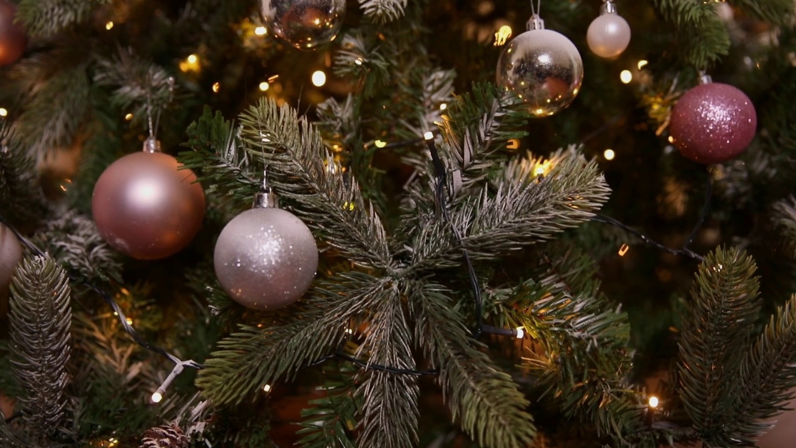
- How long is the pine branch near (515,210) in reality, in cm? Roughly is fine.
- Taking its longest dimension, the pine branch near (515,210) measures about 11 cm.
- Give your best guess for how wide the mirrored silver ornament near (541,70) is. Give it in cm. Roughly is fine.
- A grasp on the mirrored silver ornament near (541,70) requires a jaw opening of about 5 cm.
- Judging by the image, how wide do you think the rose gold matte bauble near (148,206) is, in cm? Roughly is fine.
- The rose gold matte bauble near (148,206) is approximately 7 cm in width.
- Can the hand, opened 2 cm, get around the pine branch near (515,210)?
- No
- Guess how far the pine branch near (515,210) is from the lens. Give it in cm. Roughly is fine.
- The pine branch near (515,210) has a depth from the camera of 44 cm.
